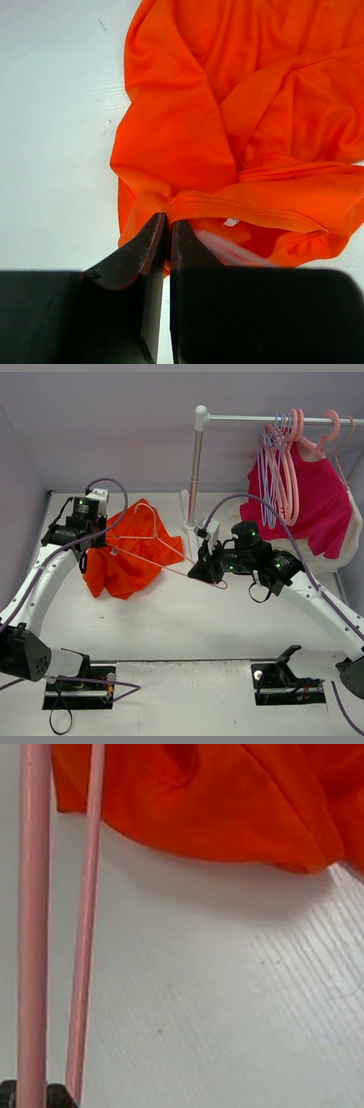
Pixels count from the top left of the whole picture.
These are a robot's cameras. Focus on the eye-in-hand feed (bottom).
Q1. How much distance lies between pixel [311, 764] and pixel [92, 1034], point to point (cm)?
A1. 19.3 cm

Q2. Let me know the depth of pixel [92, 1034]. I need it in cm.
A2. 39.3 cm

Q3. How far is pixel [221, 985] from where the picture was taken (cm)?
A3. 39.9 cm

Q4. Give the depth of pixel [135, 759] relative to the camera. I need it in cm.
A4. 37.8 cm

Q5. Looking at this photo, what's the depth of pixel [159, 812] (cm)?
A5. 36.6 cm

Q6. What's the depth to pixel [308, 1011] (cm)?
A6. 39.1 cm

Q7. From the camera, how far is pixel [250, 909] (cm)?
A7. 41.2 cm

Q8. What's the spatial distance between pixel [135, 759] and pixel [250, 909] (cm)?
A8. 10.6 cm

